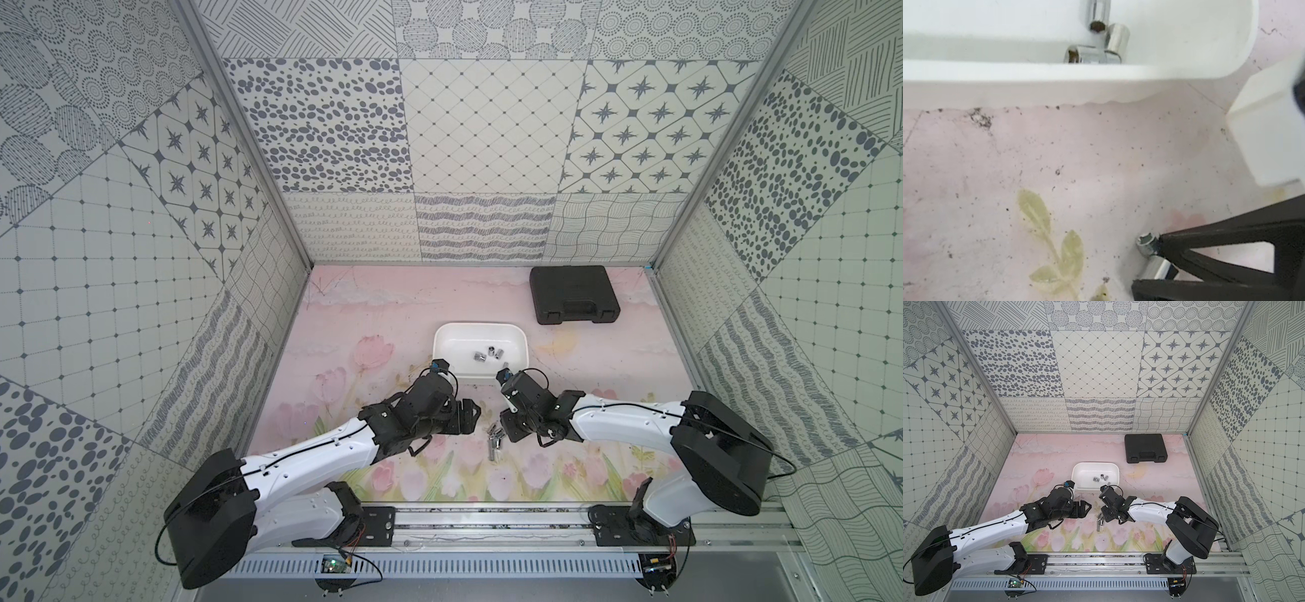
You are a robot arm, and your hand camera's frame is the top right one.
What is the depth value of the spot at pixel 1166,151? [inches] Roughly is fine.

10 in.

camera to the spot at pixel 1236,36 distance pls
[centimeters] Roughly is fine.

22 cm.

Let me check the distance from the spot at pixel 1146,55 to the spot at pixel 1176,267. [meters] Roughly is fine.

0.13 m.

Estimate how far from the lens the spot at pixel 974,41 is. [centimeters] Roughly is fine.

19 cm.

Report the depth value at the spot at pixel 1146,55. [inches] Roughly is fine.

10 in.

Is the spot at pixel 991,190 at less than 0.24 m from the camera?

Yes.

